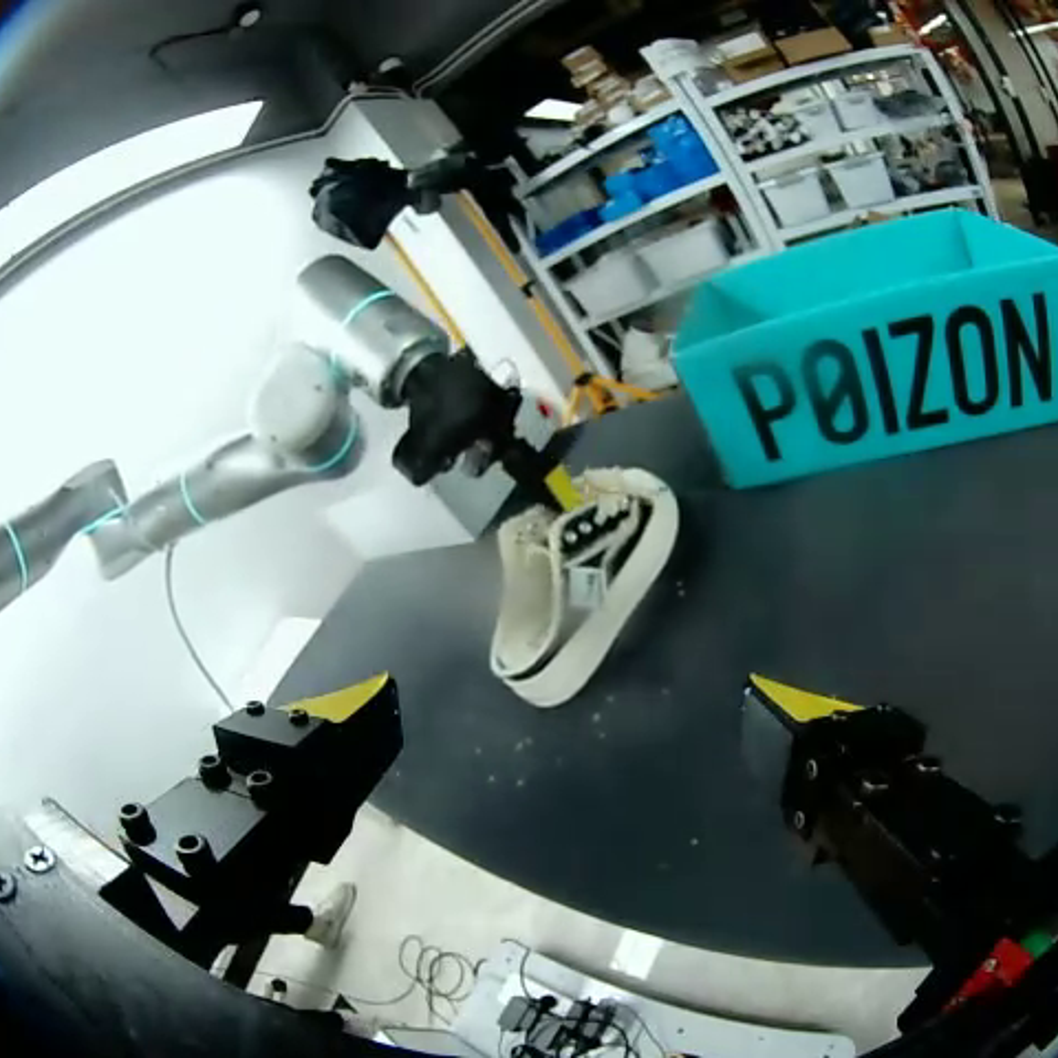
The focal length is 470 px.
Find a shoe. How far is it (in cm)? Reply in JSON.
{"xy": [578, 567], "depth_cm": 37.1}
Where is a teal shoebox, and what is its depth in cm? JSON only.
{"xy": [915, 331], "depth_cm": 26.9}
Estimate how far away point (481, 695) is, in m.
0.420
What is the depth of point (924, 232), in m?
0.376
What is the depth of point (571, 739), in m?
0.328
